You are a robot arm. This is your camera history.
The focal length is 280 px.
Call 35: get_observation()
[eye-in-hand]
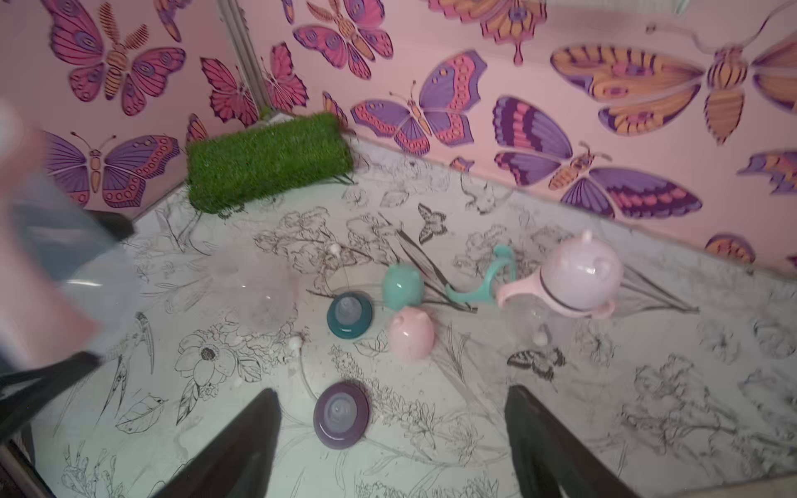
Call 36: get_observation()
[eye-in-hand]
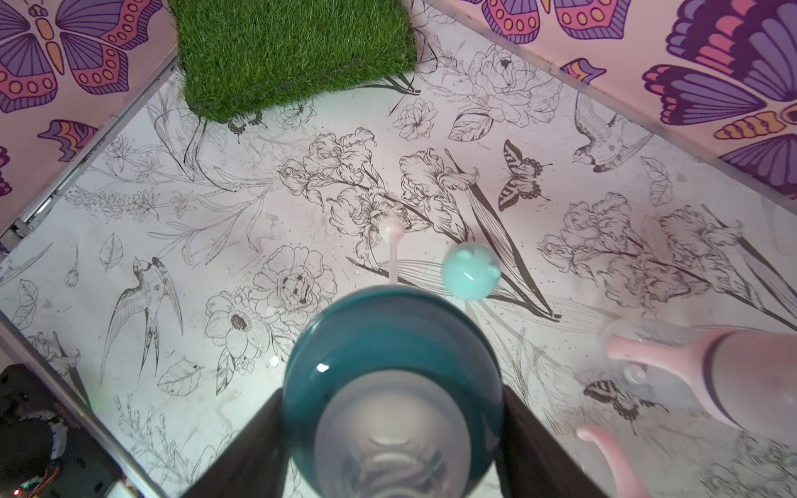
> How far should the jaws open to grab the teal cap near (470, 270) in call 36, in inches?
Just about 2.7 inches.
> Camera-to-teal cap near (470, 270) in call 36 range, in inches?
It's roughly 12.2 inches from the lens.
